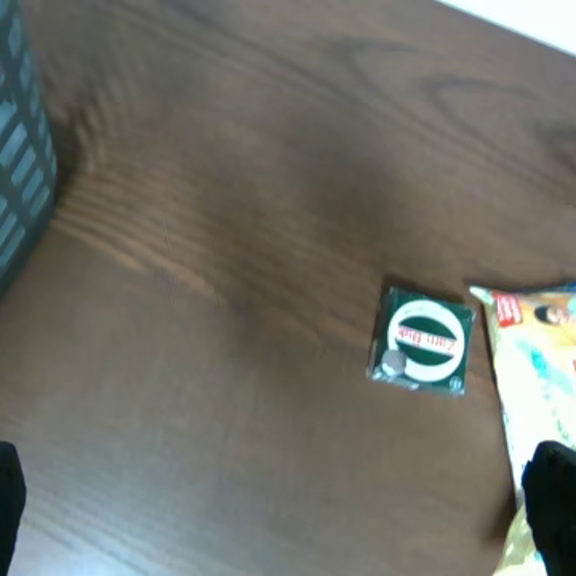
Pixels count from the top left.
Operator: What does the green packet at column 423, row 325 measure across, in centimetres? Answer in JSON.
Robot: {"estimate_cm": 6.5}
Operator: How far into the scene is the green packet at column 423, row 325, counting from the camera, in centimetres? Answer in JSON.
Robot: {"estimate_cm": 35.9}
